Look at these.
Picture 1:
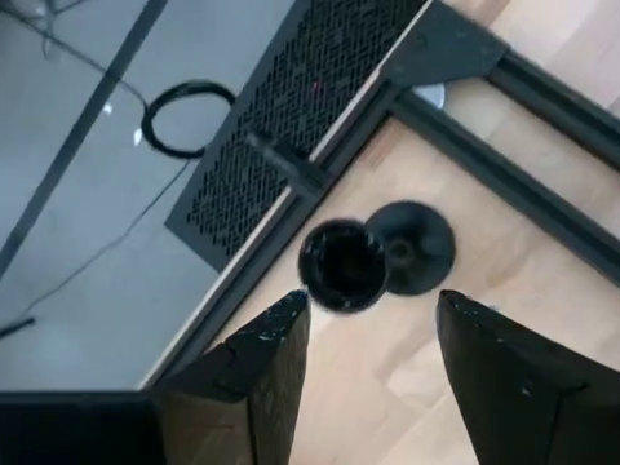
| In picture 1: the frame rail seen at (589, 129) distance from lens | 0.25 metres |
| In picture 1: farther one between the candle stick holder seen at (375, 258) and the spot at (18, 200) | The spot at (18, 200) |
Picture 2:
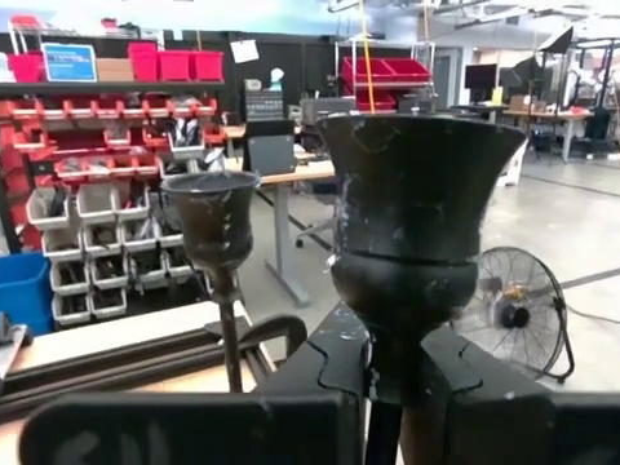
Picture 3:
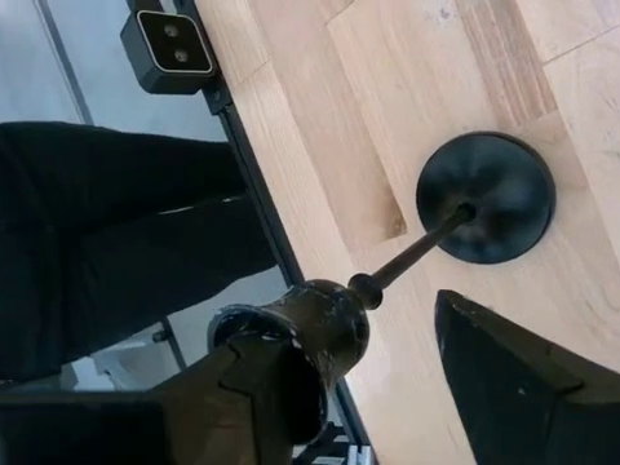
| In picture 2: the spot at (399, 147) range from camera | 0.07 metres |
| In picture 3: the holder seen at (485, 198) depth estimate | 0.20 metres |
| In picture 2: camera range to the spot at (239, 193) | 0.14 metres |
